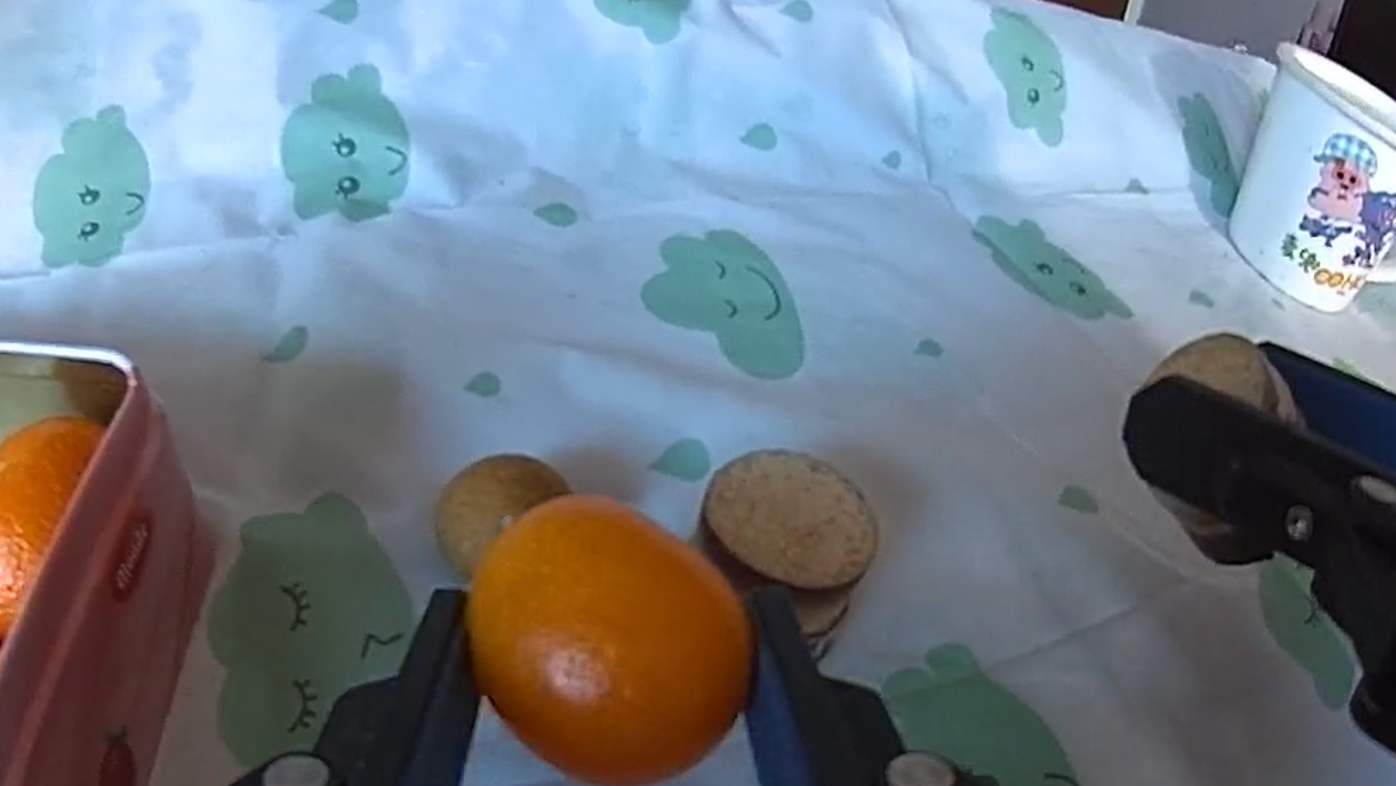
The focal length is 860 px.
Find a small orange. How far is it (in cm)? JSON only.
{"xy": [605, 631], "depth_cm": 10.0}
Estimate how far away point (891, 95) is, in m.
0.317
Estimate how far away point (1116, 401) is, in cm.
22.6
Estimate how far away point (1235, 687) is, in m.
0.152
